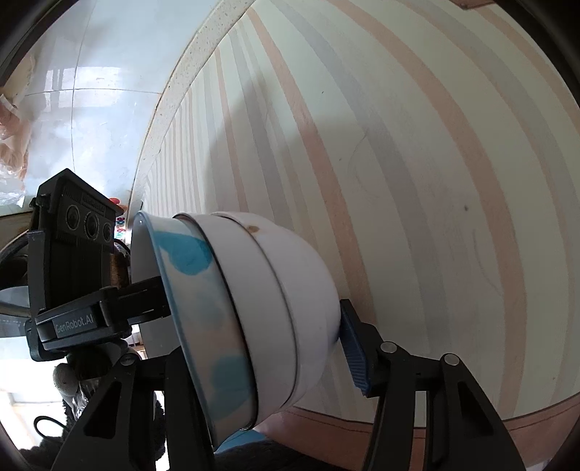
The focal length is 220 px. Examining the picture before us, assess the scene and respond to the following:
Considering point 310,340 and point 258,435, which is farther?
point 258,435

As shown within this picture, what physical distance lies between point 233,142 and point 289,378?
193 millimetres

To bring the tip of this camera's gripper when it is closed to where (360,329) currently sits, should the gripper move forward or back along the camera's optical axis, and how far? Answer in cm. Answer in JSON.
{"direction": "back", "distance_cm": 3.9}

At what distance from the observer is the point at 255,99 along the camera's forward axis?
0.535ft

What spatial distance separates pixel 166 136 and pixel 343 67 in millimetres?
401

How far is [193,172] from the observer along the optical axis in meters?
0.260

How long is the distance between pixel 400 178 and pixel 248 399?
11.3cm

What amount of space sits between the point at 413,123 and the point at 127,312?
16.2 cm

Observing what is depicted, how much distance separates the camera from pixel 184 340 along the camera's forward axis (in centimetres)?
5.5

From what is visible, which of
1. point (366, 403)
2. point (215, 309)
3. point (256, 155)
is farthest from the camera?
point (256, 155)

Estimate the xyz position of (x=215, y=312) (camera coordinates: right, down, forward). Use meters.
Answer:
(-0.023, 0.021, 0.064)

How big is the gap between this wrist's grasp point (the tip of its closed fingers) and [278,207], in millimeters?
68

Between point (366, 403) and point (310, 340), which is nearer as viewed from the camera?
point (310, 340)

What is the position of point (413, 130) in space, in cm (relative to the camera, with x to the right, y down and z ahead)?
(5.9, -5.5, 8.4)

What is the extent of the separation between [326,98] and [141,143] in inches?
18.26

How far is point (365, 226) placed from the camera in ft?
0.358

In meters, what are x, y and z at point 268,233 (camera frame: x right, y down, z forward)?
(-0.009, -0.005, 0.093)

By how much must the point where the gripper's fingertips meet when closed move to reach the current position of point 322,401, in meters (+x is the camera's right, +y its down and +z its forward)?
(0.024, 0.082, 0.009)

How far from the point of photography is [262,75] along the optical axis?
155mm

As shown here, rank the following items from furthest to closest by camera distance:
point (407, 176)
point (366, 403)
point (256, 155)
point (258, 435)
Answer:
point (258, 435) > point (256, 155) > point (366, 403) > point (407, 176)

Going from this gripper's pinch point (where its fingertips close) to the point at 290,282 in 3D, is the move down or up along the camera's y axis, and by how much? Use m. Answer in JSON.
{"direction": "up", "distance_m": 0.023}

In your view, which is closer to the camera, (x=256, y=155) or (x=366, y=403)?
(x=366, y=403)

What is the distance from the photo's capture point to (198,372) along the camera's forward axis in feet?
0.178

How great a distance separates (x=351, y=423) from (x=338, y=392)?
31mm

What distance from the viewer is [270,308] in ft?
0.248

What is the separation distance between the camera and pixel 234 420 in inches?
2.41

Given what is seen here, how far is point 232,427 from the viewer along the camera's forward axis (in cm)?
6.1
